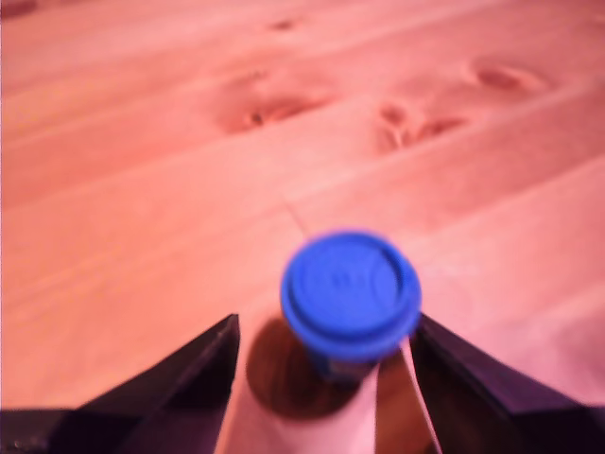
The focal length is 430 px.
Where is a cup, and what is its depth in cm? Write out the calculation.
Position in the image: (352, 297)
Edge pixels: (303, 247), (394, 352)
Apparent size = sqrt((394 - 303)^2 + (352 - 247)^2) = 139 px
True size: about 3.5 cm
Distance from the camera = focal length * true size / apparent size = 430 * 3.5 / 139 = 10.8 cm
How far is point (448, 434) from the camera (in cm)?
9.8
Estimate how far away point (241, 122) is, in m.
0.217
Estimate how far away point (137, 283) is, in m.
0.159
